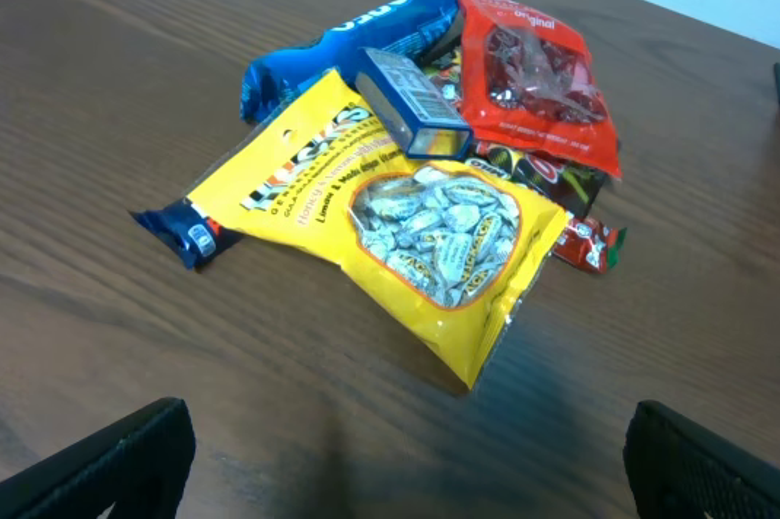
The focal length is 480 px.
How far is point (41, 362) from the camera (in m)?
0.19
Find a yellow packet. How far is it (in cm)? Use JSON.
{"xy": [436, 233], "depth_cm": 22.3}
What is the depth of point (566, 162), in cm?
29.1
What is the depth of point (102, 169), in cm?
25.1
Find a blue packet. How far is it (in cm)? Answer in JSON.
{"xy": [404, 25], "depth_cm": 30.7}
